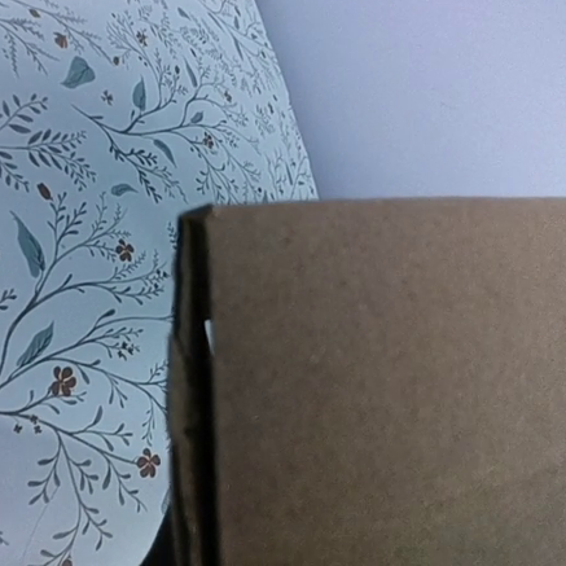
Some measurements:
fingertip offset to the cardboard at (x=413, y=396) - Right 2.7 cm, then up 4.4 cm, then back 2.0 cm.
delta to the floral cloth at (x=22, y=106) (gripper frame) - Left 10.4 cm, then up 6.7 cm, then forward 15.8 cm.
